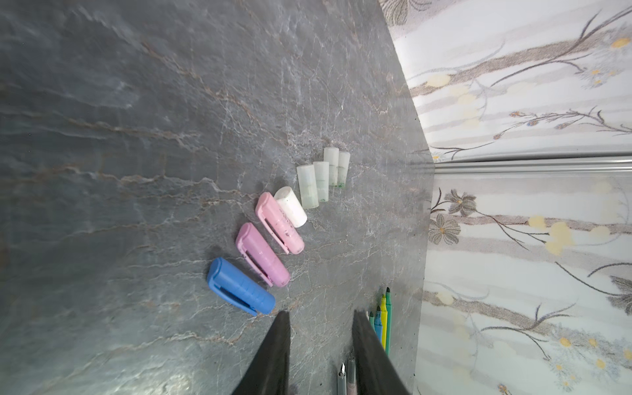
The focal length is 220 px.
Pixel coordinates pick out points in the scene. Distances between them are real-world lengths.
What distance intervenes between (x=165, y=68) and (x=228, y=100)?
0.035m

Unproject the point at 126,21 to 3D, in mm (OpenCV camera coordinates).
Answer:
(-90, -74, 101)

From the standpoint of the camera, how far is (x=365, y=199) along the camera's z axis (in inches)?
12.30

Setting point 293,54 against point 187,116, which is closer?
point 187,116

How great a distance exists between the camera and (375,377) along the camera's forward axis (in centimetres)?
6.2

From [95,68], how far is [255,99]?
0.082 m

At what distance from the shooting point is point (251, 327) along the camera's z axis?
0.162 metres

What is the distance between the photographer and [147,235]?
110mm

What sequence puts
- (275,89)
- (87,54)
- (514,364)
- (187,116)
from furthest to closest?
(514,364) → (275,89) → (187,116) → (87,54)

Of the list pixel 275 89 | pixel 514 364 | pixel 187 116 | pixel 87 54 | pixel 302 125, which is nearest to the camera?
pixel 87 54

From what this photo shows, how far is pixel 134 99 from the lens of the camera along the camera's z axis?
10.4cm

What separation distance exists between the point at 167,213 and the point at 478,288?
2.703 feet

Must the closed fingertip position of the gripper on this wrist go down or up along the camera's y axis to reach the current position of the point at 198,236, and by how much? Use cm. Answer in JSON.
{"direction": "up", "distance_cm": 2.8}

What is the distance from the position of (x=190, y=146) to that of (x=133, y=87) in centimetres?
3.3

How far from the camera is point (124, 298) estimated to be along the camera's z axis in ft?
0.340

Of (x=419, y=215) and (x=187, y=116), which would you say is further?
(x=419, y=215)

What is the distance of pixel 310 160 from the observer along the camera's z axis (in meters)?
0.211

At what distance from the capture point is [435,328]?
2.295 ft

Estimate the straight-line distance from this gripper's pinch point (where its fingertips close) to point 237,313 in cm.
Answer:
8.7

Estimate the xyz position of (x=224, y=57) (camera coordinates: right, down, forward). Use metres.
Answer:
(-0.062, -0.081, 0.139)

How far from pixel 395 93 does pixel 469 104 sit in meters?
0.271

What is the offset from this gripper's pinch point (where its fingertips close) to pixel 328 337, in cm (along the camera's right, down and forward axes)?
(0.7, 9.9, 15.4)

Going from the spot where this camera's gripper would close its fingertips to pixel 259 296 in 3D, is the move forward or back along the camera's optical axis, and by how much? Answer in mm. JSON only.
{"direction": "forward", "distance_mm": 58}

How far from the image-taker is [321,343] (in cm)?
23.7

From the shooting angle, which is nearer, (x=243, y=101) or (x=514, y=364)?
(x=243, y=101)

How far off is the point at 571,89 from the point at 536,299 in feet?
1.619

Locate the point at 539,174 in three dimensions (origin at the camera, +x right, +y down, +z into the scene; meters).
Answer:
(0.653, -0.059, 0.668)
